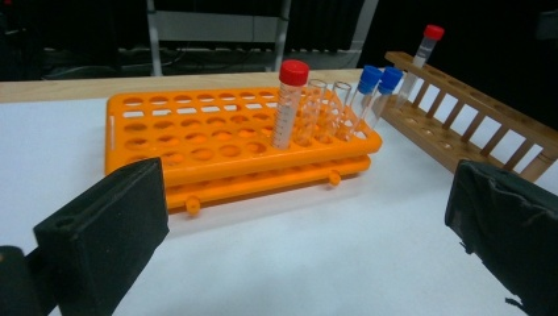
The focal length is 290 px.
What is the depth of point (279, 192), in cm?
27.2
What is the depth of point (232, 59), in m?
2.096
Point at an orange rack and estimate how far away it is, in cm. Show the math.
Location: (204, 128)
Edge pixels: (106, 155), (381, 144)
Size in pixels = √((381 - 106)² + (155 - 144)²) = 275 px
Real size ≈ 23.9 cm
Distance from the camera = focal length · real size / size in pixels = 290 · 23.9 / 275 = 25.2 cm
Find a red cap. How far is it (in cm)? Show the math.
Location: (295, 69)
Edge pixels: (279, 72), (308, 72)
Size in pixels = 308 - 279 = 29 px
Real size ≈ 2.0 cm
Distance from the camera = focal length · real size / size in pixels = 290 · 2.0 / 29 = 20.0 cm
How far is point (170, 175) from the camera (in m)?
0.205
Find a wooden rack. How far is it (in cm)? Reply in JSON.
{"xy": [448, 145], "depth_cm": 36.9}
